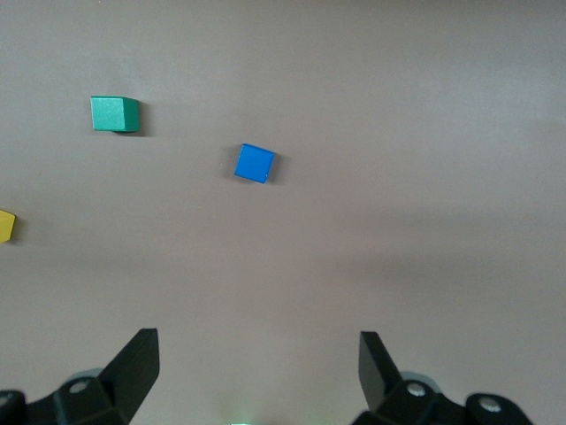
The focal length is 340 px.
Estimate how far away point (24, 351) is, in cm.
64.5
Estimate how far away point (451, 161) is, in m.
0.570
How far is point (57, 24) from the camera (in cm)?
51.9
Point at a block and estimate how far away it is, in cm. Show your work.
Pixel: (115, 114)
Edge pixels: (114, 96), (114, 131)
Span in the image = 131 − 96 = 35 px
Actual span ≈ 4.9 cm
Distance = focal length × actual span / span in the image = 340 × 4.9 / 35 = 47.6 cm
